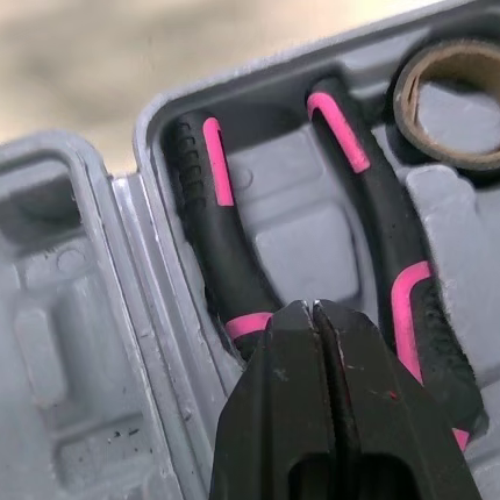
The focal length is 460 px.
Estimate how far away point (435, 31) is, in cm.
12.0
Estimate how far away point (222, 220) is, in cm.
11.0
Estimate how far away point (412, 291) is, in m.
0.105
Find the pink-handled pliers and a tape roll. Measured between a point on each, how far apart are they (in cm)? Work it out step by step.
Pink-handled pliers: pixel (381, 245), depth ≈ 11.0 cm
Tape roll: pixel (465, 102), depth ≈ 11.8 cm
Difference across the image ≈ 4.5 cm
Depth difference = 11.8 - 11.0 = 0.8 cm
Straight-line distance = √(difference across the image² + depth difference²) = √(4.5² + 0.8²) = 4.6 cm
